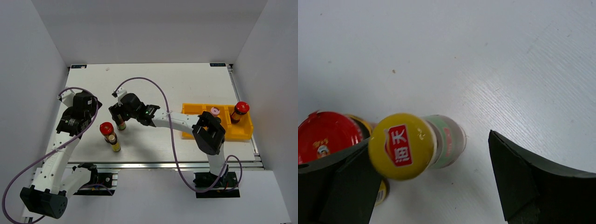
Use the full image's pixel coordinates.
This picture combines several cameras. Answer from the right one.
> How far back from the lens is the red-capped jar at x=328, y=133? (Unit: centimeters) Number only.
14.9
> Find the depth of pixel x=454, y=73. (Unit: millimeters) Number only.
280
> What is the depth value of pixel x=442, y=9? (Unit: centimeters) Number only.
29.5
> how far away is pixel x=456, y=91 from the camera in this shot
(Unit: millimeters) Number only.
276
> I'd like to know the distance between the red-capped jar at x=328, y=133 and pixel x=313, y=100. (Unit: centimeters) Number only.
20.9
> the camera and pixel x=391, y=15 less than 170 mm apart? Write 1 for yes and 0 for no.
0
